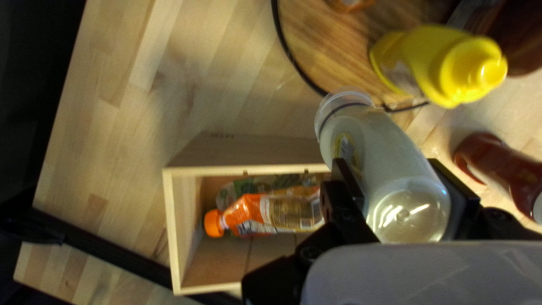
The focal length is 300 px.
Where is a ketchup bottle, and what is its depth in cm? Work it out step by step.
Location: (497, 165)
Opposite edges: (497, 188), (522, 153)
Size in the image = sqrt((522 - 497)**2 + (188 - 153)**2) = 43 px
True size ~ 4.2 cm
Distance from the camera = focal length * true size / size in the image = 300 * 4.2 / 43 = 29.3 cm
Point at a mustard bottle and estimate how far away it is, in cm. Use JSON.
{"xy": [439, 63], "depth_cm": 20.2}
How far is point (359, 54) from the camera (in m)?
0.325
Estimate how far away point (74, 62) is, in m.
0.368
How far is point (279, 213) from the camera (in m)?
0.338
